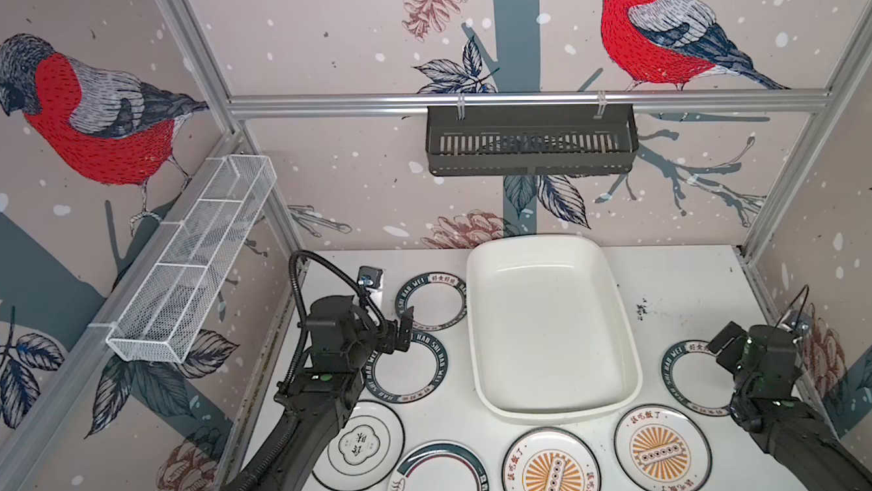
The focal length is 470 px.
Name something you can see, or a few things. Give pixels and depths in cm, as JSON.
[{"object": "black wire shelf basket", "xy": [487, 140], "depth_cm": 95.7}, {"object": "horizontal aluminium frame bar", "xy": [594, 104], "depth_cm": 92.2}, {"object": "white plastic bin", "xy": [553, 338], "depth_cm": 105.3}]
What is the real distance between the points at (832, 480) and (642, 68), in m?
0.771
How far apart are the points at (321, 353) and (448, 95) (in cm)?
58.8
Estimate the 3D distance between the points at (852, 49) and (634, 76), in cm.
38.3
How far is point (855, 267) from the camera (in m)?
0.884
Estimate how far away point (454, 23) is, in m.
0.864
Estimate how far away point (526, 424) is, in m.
0.933
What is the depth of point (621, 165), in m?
0.925
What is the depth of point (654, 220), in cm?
121.6
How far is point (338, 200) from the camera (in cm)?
115.6
